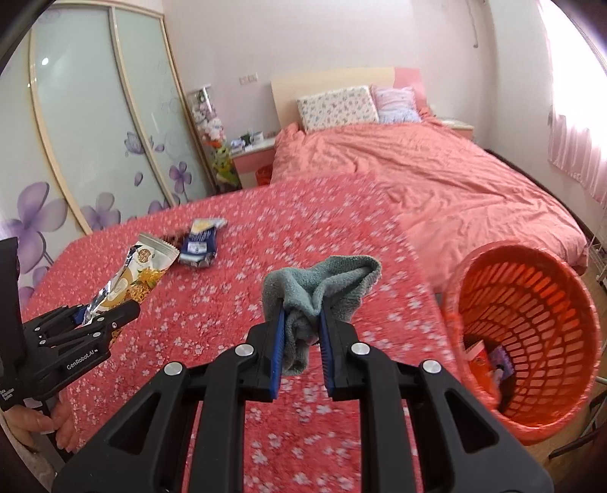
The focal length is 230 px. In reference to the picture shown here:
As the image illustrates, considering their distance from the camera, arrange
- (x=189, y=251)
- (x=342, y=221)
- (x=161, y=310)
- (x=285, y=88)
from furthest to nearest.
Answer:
(x=285, y=88), (x=342, y=221), (x=189, y=251), (x=161, y=310)

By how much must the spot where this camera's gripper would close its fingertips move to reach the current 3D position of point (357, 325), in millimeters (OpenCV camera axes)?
(49, 36, 76)

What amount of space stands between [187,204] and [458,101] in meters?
2.708

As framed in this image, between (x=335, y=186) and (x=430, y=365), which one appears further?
(x=335, y=186)

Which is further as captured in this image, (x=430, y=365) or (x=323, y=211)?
(x=323, y=211)

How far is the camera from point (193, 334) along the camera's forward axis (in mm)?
226

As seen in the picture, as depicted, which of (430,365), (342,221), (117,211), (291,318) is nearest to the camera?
(430,365)

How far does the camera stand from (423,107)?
169.2cm

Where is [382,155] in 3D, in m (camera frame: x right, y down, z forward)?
(0.429, -0.495, 1.145)

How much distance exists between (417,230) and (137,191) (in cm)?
154.4

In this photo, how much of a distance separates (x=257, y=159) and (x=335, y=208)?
1.672 m

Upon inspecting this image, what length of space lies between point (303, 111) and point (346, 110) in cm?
35.0

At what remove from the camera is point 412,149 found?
119.6 cm

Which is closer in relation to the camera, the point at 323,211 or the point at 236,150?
the point at 323,211

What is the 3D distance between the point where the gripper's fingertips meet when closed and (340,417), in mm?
98

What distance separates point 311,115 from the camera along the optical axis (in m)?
1.691

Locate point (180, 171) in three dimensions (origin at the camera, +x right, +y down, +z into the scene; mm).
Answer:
(-1025, -634, 1693)

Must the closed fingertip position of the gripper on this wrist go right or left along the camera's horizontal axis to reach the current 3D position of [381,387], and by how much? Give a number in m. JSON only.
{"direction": "right", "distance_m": 0.022}

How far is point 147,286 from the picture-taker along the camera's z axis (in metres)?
0.182

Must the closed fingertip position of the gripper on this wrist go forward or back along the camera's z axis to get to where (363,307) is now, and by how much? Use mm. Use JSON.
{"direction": "forward", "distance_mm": 89}

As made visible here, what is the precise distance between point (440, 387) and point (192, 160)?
7.601ft

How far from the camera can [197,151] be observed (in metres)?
1.998

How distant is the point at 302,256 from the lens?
0.954 ft

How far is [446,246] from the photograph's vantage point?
1.829 ft

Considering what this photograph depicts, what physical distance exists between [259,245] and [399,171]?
0.910 metres

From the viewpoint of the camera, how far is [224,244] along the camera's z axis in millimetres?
344

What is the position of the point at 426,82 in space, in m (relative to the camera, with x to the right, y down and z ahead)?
(1.228, -1.634, 1.642)
